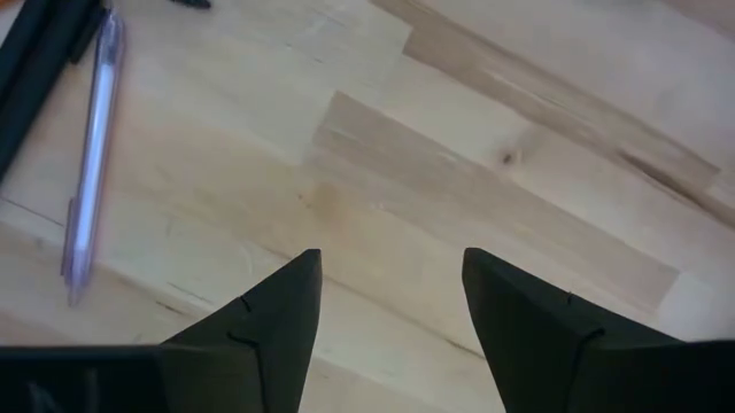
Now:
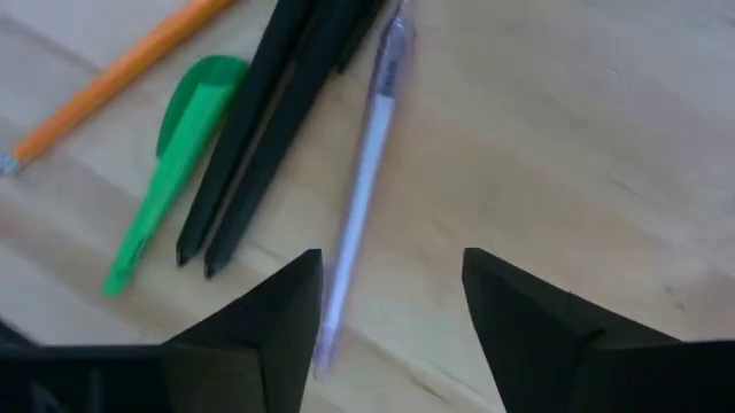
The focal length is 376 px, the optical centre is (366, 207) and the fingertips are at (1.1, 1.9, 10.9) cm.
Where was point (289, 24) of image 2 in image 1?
[31, 32]
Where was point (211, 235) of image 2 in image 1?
out of view
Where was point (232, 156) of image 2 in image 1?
out of view
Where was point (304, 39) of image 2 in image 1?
[42, 36]
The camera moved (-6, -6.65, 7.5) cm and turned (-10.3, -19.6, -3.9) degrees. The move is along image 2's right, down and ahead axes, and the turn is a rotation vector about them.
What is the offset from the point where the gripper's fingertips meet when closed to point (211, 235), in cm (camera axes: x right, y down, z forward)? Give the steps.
Same point in image 1: out of view, so can't triangulate
Estimated depth ≈ 15.7 cm
Right of the camera = (x − centre x) × depth / focal length = (211 − 366) × 15.7 / 376 = -6.5 cm
Down from the camera = (y − centre y) × depth / focal length = (235 − 207) × 15.7 / 376 = 1.2 cm
From the fingertips = (right, down, depth) − fingertips = (-6.5, 1.2, 15.7) − (1.1, 1.9, 10.9) = (-7.6, -0.7, 4.8) cm
Between the fingers? no
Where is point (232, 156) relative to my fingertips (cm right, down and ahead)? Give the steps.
Same point in image 1: out of view, so can't triangulate
Estimated depth ≈ 13.5 cm
Right of the camera = (x − centre x) × depth / focal length = (232 − 366) × 13.5 / 376 = -4.8 cm
Down from the camera = (y − centre y) × depth / focal length = (156 − 207) × 13.5 / 376 = -1.8 cm
From the fingertips = (right, down, depth) − fingertips = (-4.8, -1.8, 13.5) − (1.1, 1.9, 10.9) = (-5.9, -3.7, 2.6) cm
Between the fingers? no
